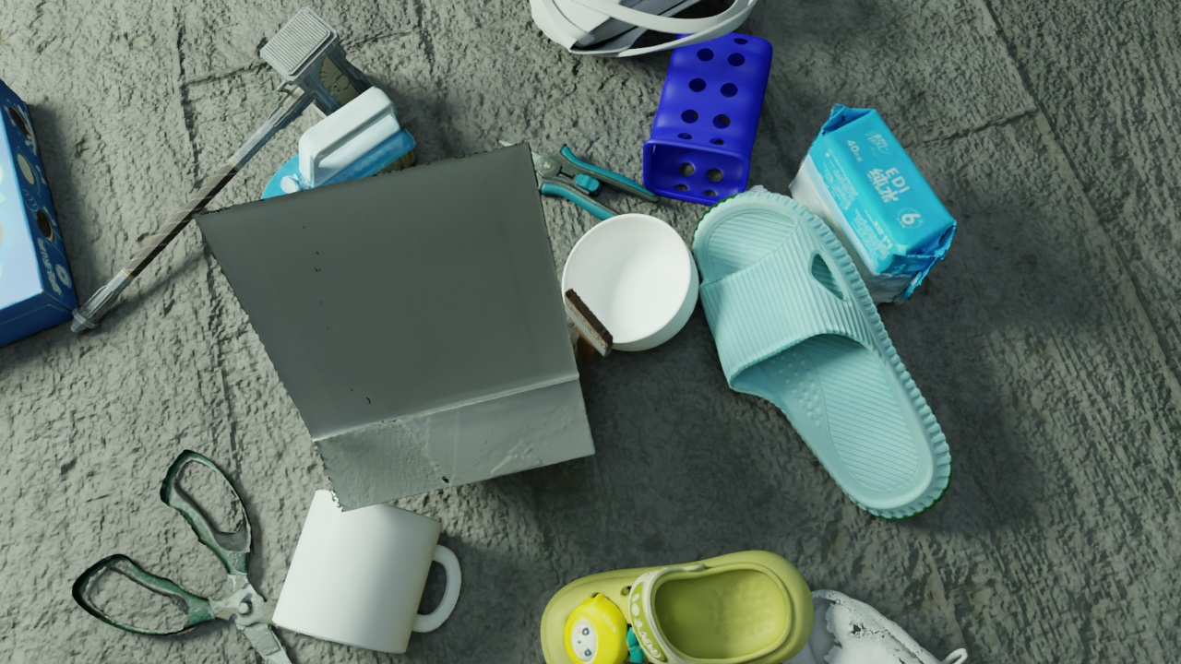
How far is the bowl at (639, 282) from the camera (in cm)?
65.8
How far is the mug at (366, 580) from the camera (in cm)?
59.4
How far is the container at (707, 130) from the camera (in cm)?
69.4
